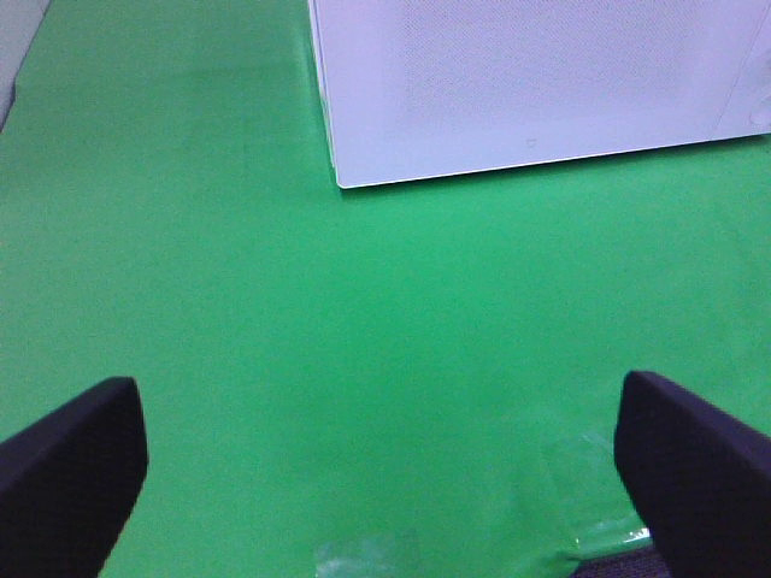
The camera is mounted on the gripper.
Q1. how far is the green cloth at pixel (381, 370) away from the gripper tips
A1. 304mm

